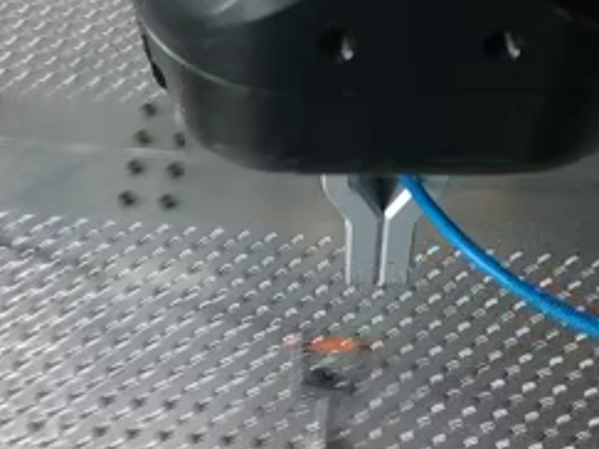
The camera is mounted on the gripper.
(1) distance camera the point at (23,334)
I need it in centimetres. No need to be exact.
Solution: That's 51 centimetres.
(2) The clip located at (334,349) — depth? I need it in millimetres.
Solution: 493 millimetres.
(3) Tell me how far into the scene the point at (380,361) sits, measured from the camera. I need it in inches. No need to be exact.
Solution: About 19 inches from the camera.
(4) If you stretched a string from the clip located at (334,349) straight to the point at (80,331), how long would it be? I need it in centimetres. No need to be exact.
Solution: Looks like 17 centimetres.
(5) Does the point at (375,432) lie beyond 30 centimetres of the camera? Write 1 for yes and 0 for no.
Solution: 1
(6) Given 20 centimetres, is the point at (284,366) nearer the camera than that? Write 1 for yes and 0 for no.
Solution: 0
